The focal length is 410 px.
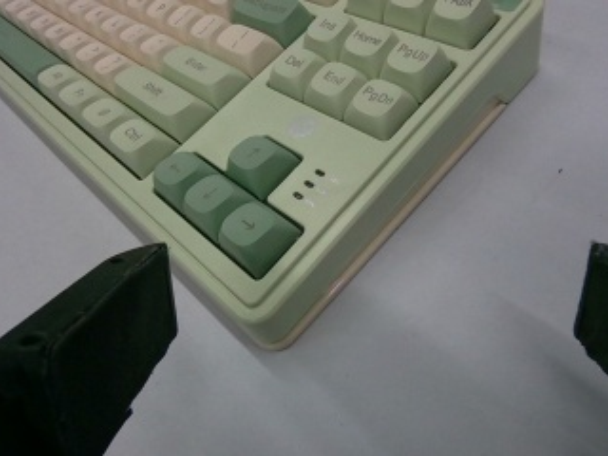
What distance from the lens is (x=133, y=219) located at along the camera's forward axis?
143 millimetres

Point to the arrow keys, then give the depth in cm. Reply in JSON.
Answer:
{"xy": [223, 194], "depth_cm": 12.5}

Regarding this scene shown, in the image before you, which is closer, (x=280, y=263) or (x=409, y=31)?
(x=280, y=263)

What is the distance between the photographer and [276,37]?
0.165m

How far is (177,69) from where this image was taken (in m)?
0.167

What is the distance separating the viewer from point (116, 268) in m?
0.078

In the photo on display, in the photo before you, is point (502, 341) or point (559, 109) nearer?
point (502, 341)

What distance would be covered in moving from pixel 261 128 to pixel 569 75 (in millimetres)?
125

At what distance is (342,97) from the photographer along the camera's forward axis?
133 mm

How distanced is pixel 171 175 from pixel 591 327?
4.75 inches

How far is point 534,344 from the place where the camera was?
0.351ft

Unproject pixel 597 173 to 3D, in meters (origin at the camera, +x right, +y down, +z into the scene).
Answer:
(0.098, -0.018, 0.130)

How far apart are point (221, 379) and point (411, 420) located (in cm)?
5.6

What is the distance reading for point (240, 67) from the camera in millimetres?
163

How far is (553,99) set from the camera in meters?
0.152

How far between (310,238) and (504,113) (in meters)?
0.097

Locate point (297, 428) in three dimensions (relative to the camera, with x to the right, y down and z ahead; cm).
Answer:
(-0.2, 5.4, 11.2)

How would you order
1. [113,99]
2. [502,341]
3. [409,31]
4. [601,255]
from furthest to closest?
[113,99]
[409,31]
[502,341]
[601,255]
